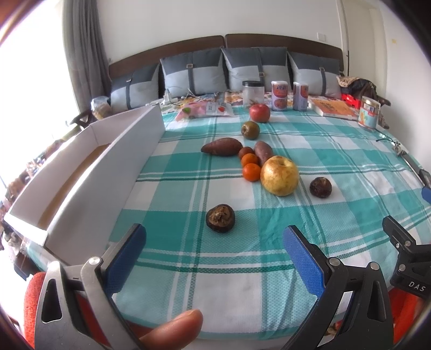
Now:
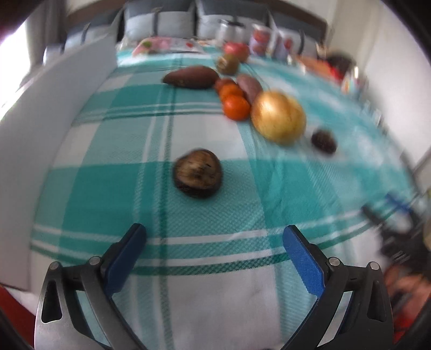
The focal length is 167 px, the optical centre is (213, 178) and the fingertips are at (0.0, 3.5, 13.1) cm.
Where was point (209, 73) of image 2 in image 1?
[235, 144]
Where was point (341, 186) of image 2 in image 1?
[329, 222]
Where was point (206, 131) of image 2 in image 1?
[230, 191]
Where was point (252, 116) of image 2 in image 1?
[260, 178]
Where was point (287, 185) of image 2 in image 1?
[280, 224]
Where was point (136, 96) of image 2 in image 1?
[183, 162]
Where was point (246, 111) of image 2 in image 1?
[257, 174]
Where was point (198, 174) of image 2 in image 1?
[219, 219]
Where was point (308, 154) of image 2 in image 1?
[303, 201]
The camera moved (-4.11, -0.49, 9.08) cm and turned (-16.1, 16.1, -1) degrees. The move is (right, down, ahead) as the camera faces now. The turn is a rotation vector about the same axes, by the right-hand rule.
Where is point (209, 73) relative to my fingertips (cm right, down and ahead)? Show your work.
Match in image 1: (235, 144)
Lens distortion: large, but it has little effect on this depth
Without the rotation = (235, 144) rotated by (16.1, -16.1, 1) degrees = (188, 90)
Disparity in x = 188 - 209 = -21 px
Pixels from centre = 188 - 213 = -25 px
Depth = (focal length · move right - pixels from centre · move ahead) / disparity = (167 · (-4.11) - (-25) · 9.08) / (-21) = (-686.37 - (-227)) / (-21) = -459.37 / (-21) = 21.9 cm
Right of the camera ≈ -0.5 cm
Down from the camera ≈ -16.0 cm
Offset = (right, down, depth) - fingertips = (-0.5, -16.0, 21.9) - (0.0, 3.5, 13.1) = (-0.5, -19.5, 8.8) cm
Would closing now pinch that exact spot? no
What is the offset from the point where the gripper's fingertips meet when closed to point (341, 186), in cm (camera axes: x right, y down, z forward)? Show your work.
Match in image 1: (329, 222)
Lens distortion: large, but it has little effect on this depth
Without the rotation = (329, 222) rotated by (16.1, -16.1, 1) degrees = (267, 173)
Disparity in x = 267 - 341 = -74 px
Pixels from centre = 267 - 213 = 54 px
Depth = (focal length · move right - pixels from centre · move ahead) / disparity = (167 · (-4.11) - 54 · 9.08) / (-74) = (-686.37 - 490.32) / (-74) = -1176.69 / (-74) = 15.9 cm
Right of the camera ≈ 15.5 cm
Down from the camera ≈ 1.0 cm
Offset = (right, down, depth) - fingertips = (15.5, 1.0, 15.9) - (0.0, 3.5, 13.1) = (15.5, -2.5, 2.8) cm
Would closing now pinch that exact spot? no
